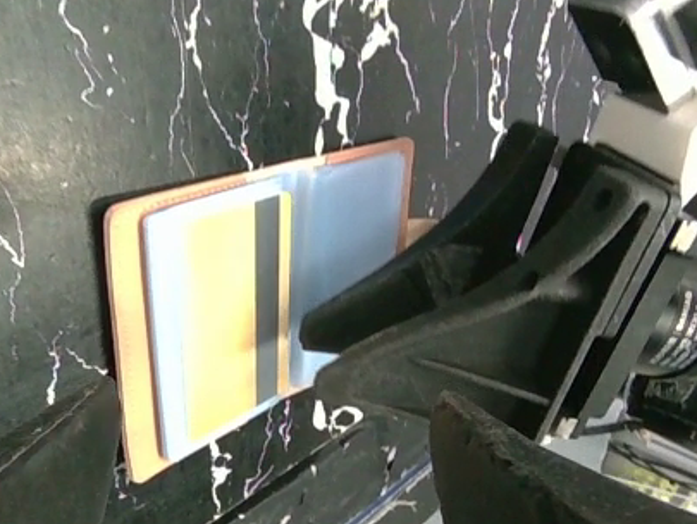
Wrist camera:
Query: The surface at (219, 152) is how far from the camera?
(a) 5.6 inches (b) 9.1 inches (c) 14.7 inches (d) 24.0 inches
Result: (b)
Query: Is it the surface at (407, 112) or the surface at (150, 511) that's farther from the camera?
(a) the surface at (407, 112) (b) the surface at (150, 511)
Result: (a)
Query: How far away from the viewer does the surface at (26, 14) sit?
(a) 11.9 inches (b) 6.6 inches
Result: (b)
